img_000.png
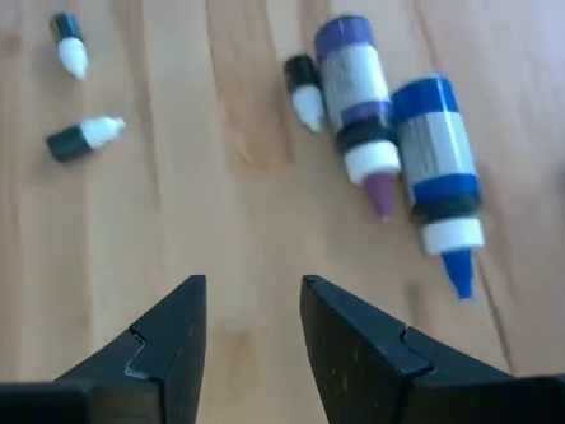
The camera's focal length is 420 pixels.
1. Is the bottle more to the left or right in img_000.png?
Right.
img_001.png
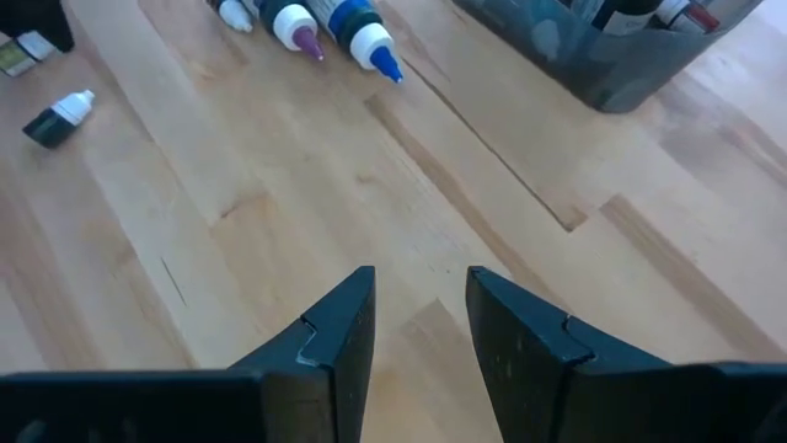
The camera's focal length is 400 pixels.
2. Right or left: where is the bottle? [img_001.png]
Left.
